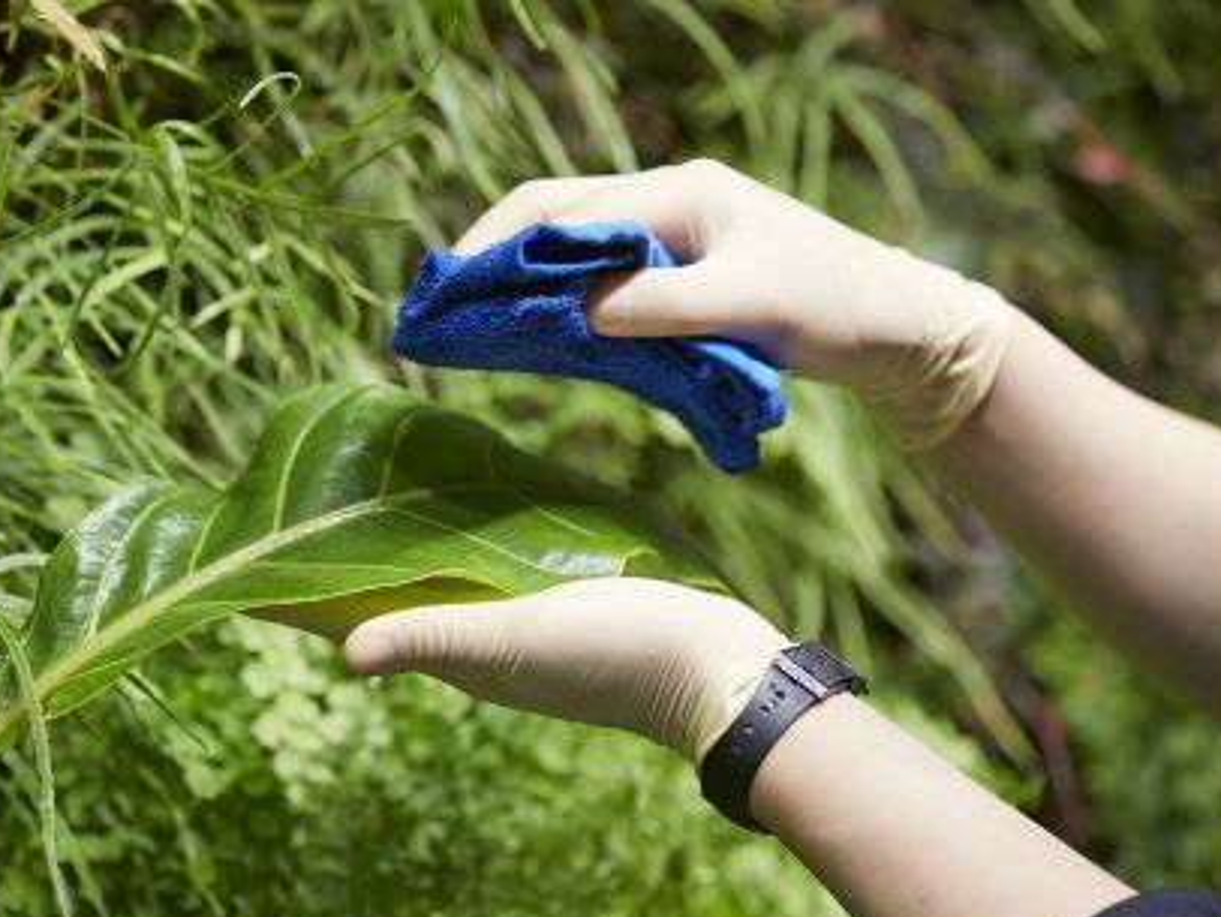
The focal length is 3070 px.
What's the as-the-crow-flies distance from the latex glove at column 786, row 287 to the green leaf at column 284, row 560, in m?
approx. 0.181 m
